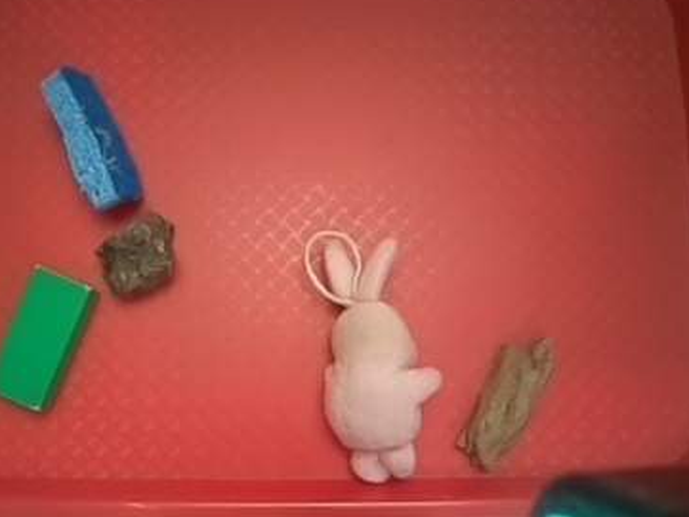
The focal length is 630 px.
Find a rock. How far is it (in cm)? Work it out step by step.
Location: (136, 254)
Endpoints: (104, 279), (173, 236)
Size in pixels = √((173 − 104)² + (279 − 236)²) = 81 px
Actual size ≈ 3.6 cm
Distance = focal length × actual size / size in pixels = 630 × 3.6 / 81 = 28.0 cm
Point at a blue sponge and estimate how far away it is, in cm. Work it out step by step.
Location: (94, 138)
Endpoints: (59, 70), (120, 204)
Size in pixels = √((120 − 59)² + (204 − 70)²) = 147 px
Actual size ≈ 6.4 cm
Distance = focal length × actual size / size in pixels = 630 × 6.4 / 147 = 27.4 cm
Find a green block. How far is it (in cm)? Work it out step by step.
Location: (41, 336)
Endpoints: (13, 403), (68, 277)
Size in pixels = √((68 − 13)² + (403 − 277)²) = 137 px
Actual size ≈ 6.1 cm
Distance = focal length × actual size / size in pixels = 630 × 6.1 / 137 = 28.1 cm
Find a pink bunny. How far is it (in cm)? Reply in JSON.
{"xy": [371, 367], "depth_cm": 26.3}
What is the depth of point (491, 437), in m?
0.28
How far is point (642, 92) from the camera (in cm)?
30.7
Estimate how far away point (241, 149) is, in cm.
29.8
